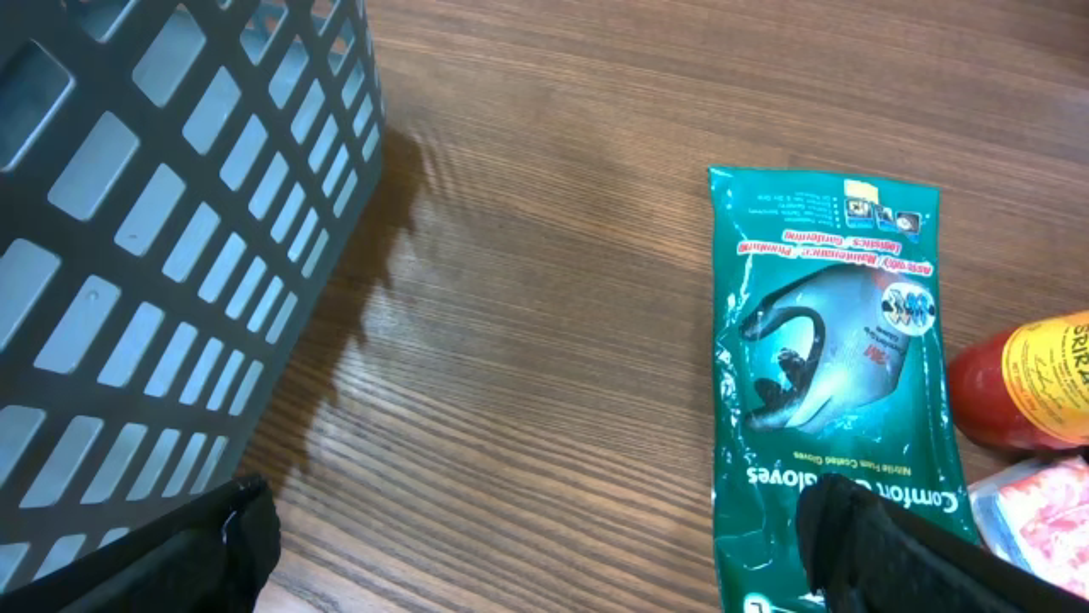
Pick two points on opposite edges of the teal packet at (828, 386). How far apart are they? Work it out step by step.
True size: about 12.5 cm
Edges: (715, 390), (945, 383)
Size in pixels = sqrt((945 - 715)^2 + (390 - 383)^2) = 230 px
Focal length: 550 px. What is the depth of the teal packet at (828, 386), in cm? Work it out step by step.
Depth = focal length * true size / size in pixels = 550 * 12.5 / 230 = 29.9 cm
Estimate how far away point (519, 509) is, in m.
0.291
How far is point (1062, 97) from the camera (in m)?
0.383
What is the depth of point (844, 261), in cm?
31.4
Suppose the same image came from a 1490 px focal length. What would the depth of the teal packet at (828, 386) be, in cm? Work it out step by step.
Depth = focal length * true size / size in pixels = 1490 * 12.5 / 230 = 81.0 cm
